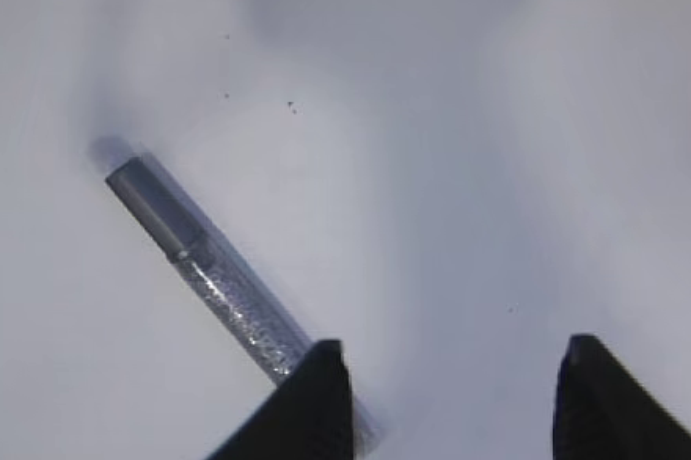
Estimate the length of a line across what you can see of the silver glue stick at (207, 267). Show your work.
True span ≈ 1.5 cm
Edge pixels: (189, 284), (225, 251)
Span in the image = √((225 − 189)² + (284 − 251)²) = 49 px
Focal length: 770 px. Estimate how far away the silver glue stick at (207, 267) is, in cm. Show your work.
Depth = focal length × true span ÷ span in the image = 770 × 1.5 ÷ 49 = 23.6 cm
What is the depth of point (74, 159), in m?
0.234
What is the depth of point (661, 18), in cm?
26.0
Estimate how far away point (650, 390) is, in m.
0.300
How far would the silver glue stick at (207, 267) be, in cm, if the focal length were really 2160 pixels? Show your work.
Depth = focal length × true span ÷ span in the image = 2160 × 1.5 ÷ 49 = 66.1 cm
